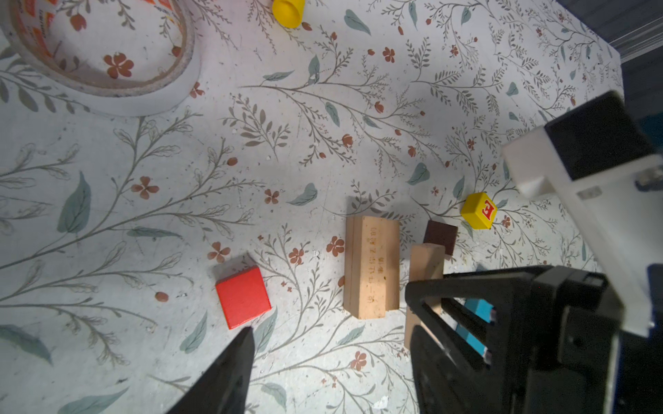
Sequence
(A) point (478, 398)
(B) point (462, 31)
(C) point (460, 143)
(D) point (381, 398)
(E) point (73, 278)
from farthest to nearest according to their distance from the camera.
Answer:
(B) point (462, 31) > (C) point (460, 143) > (D) point (381, 398) > (E) point (73, 278) > (A) point (478, 398)

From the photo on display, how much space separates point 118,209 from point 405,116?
0.259 m

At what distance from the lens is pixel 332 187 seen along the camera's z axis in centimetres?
21.1

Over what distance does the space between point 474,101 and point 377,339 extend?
29.5 cm

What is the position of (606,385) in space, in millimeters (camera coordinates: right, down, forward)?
(92, 56, 78)

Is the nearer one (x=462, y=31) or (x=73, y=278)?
(x=73, y=278)

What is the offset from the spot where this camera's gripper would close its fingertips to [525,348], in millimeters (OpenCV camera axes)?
(87, 8, 9)

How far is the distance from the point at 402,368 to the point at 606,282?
6.50 inches

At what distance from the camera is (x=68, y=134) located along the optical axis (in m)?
0.144

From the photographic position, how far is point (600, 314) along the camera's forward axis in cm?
8.1

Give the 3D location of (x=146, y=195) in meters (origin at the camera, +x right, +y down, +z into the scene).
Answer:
(-0.125, -0.007, 0.157)

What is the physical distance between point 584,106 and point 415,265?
4.81 inches

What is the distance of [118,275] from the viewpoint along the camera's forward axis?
0.483 ft

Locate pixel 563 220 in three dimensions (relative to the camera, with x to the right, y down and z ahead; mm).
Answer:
(355, 19, 357)

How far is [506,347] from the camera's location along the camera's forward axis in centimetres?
10.9

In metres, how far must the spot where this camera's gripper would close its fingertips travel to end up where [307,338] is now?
0.109

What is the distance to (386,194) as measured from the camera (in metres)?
0.233

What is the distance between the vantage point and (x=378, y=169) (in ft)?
0.764

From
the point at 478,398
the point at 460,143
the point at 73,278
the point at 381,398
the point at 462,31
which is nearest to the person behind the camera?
the point at 478,398

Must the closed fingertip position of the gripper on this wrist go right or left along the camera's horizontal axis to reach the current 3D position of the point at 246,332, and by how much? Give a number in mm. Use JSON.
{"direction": "left", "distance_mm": 31}

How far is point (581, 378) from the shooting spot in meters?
0.082

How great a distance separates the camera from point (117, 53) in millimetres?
158

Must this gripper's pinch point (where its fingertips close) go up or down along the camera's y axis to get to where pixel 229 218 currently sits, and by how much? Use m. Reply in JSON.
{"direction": "up", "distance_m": 0.043}

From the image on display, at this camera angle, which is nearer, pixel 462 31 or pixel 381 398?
pixel 381 398

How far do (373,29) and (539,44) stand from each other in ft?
1.081

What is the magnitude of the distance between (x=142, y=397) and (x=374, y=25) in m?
0.351

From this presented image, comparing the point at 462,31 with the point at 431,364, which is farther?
the point at 462,31
